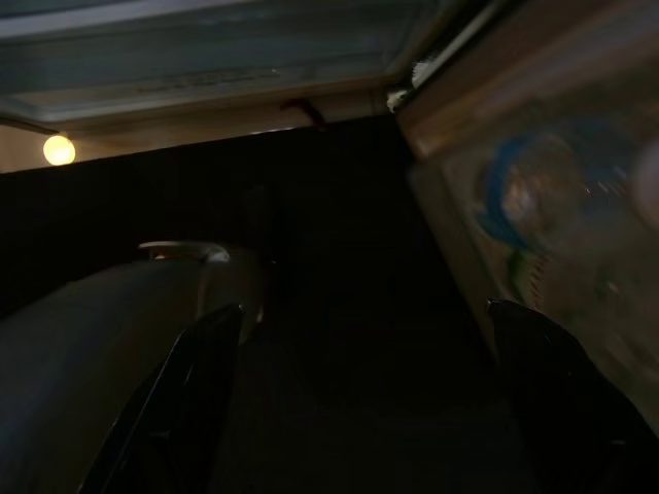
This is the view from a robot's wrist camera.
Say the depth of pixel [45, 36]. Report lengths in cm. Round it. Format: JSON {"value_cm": 33}
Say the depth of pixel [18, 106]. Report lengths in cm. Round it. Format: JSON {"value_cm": 48}
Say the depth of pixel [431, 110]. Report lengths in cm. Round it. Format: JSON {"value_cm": 49}
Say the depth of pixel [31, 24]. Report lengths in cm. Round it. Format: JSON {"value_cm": 32}
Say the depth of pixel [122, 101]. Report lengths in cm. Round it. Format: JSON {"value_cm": 52}
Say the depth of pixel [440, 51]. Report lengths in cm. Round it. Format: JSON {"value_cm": 44}
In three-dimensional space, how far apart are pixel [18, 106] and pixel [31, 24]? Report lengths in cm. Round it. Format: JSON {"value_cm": 21}
